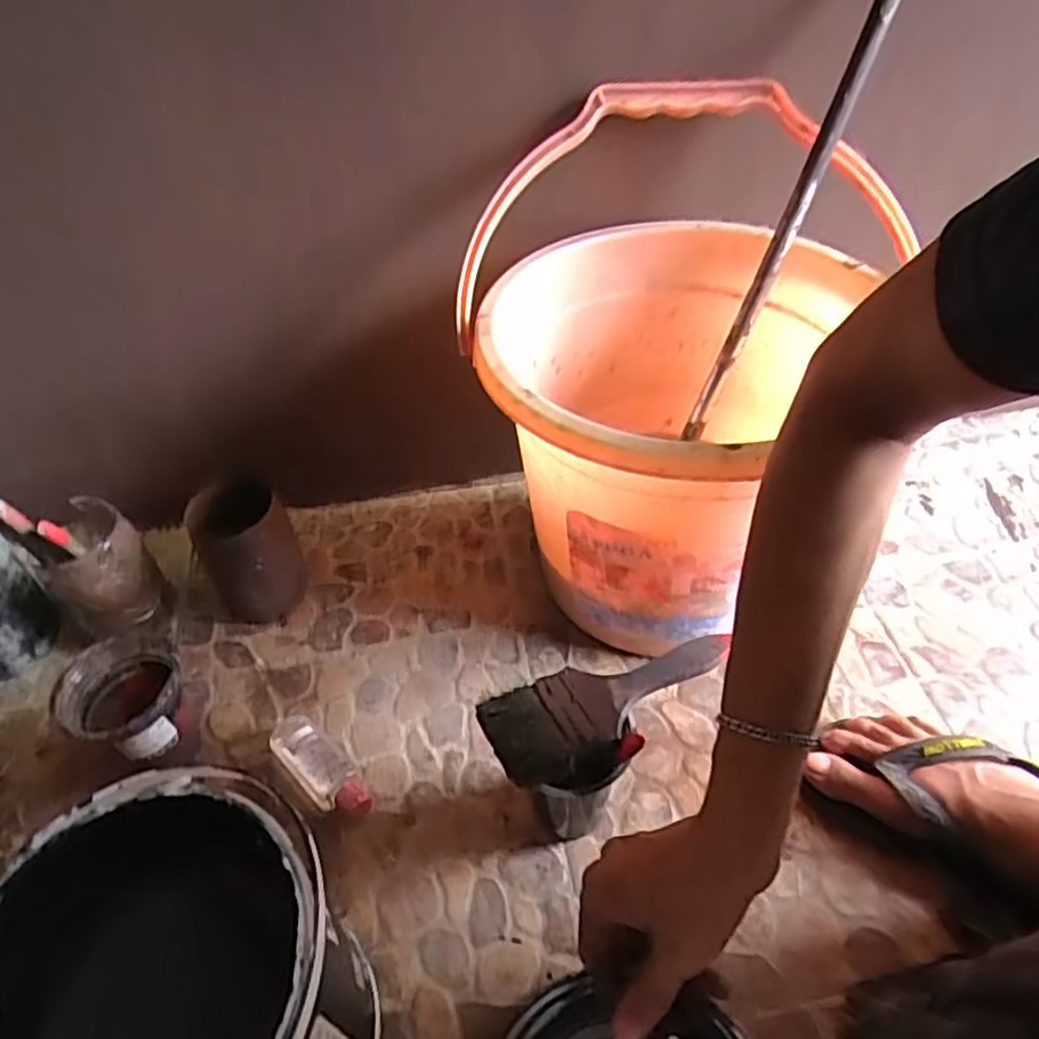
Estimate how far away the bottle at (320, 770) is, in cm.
58.9
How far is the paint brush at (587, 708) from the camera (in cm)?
49.5
